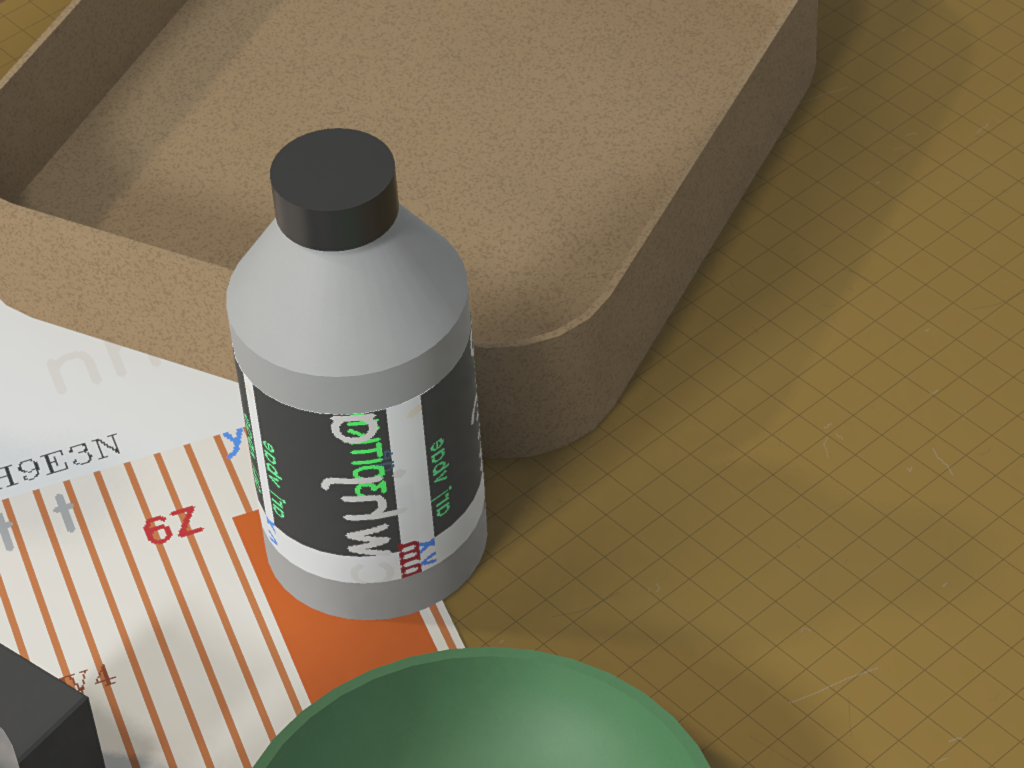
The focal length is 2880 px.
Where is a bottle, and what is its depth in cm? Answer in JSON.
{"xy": [358, 387], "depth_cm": 69.8}
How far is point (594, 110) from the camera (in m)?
0.897
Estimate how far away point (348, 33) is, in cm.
93.0
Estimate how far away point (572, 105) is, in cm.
90.0
